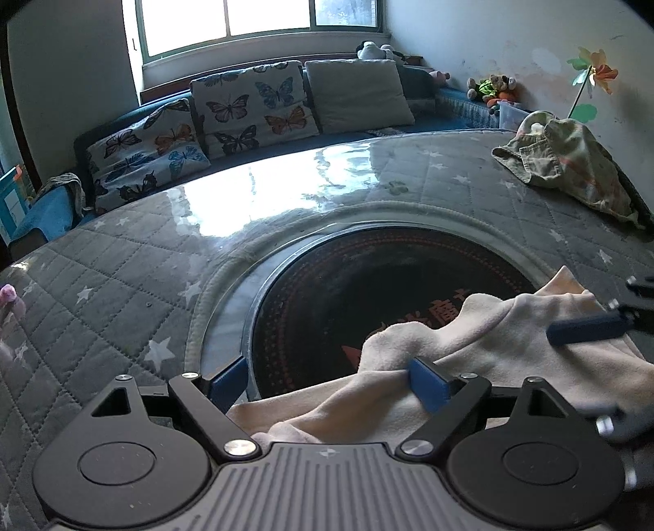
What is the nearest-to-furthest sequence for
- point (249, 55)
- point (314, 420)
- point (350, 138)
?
point (314, 420), point (350, 138), point (249, 55)

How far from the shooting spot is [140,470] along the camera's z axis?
0.048 metres

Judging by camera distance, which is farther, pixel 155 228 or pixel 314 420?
pixel 155 228

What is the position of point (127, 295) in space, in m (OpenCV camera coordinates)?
(-0.180, 0.008, 0.228)

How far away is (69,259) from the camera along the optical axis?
280mm

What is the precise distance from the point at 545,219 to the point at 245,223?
1.125 feet

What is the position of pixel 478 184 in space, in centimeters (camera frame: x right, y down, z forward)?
(19.2, -13.3, 34.4)

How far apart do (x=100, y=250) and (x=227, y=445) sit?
0.343m

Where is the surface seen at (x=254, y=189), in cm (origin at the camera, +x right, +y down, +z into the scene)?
(-9.2, -11.8, 34.8)

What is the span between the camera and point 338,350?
0.191m

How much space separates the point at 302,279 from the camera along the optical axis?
0.779 feet

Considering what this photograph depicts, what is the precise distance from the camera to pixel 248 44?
1.702 m

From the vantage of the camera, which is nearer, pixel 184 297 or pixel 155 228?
pixel 184 297

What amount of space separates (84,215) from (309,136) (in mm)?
1242

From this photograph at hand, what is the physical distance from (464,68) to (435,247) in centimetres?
219.7

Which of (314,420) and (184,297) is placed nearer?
(314,420)

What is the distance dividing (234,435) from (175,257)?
0.791ft

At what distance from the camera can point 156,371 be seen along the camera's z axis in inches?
6.89

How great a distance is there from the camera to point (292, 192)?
0.335 m

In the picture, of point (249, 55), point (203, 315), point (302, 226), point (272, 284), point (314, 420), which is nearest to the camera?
point (314, 420)

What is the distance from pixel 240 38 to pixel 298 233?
2.483m

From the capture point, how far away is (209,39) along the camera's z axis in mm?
1628

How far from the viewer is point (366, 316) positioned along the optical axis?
20.9 centimetres
